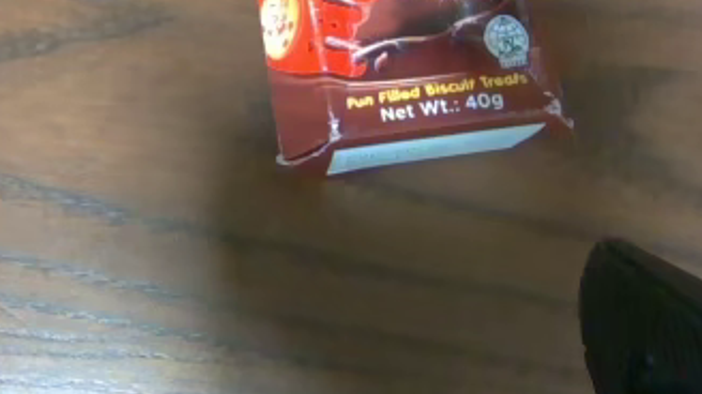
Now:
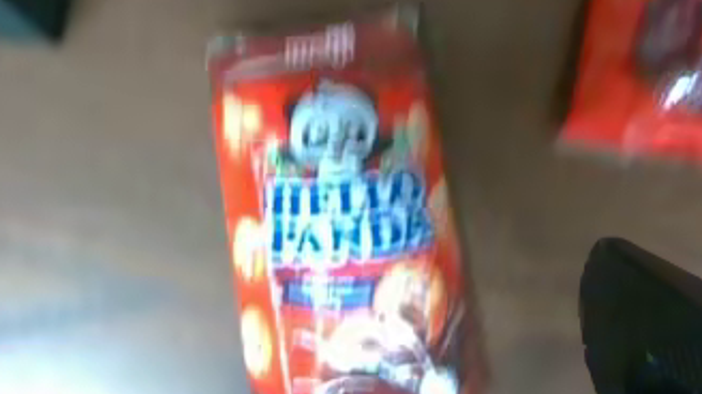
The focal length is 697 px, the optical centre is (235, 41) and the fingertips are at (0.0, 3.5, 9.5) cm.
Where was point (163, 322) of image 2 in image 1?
[167, 48]
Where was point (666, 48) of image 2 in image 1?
out of view
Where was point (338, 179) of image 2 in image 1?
out of view
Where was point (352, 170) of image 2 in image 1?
out of view
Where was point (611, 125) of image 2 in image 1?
out of view
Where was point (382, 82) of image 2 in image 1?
out of view
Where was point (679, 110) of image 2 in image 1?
out of view
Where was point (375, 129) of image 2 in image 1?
out of view
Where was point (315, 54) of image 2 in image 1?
out of view
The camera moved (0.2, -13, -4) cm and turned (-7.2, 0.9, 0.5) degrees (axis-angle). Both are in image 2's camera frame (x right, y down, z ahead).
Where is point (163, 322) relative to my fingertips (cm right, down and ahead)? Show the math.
Same point in image 1: (167, 48)
Lens distortion: small
Without the rotation = (167, 48) rotated by (7.2, -0.9, -0.5) degrees = (155, -39)
Disparity in y = -39 − 322 = -361 px
Pixels from centre = -39 − 41 = -80 px
Depth = (focal length × move down − pixels from centre × move ahead) ÷ disparity = (697 × (-13) − (-80) × (-4)) ÷ (-361) = (-9061 − 320) ÷ (-361) = -9381 ÷ (-361) = 26.0 cm
Right of the camera = (x − centre x) × depth ÷ focal length = (163 − 235) × 26.0 ÷ 697 = -2.7 cm
Down from the camera = (y − centre y) × depth ÷ focal length = (322 − 41) × 26.0 ÷ 697 = 10.5 cm
Offset = (right, down, depth) − fingertips = (-2.7, 10.5, 26.0) − (0.0, 3.5, 9.5) = (-2.7, 7.0, 16.5) cm
Between the fingers? no
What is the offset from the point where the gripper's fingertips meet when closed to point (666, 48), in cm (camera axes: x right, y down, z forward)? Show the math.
Same point in image 1: out of view, so can't triangulate
Estimated depth ≈ 25.5 cm
Right of the camera = (x − centre x) × depth ÷ focal length = (666 − 235) × 25.5 ÷ 697 = 15.8 cm
Down from the camera = (y − centre y) × depth ÷ focal length = (48 − 41) × 25.5 ÷ 697 = 0.3 cm
Offset = (right, down, depth) − fingertips = (15.8, 0.3, 25.5) − (0.0, 3.5, 9.5) = (15.8, -3.2, 16.0) cm
Between the fingers? no
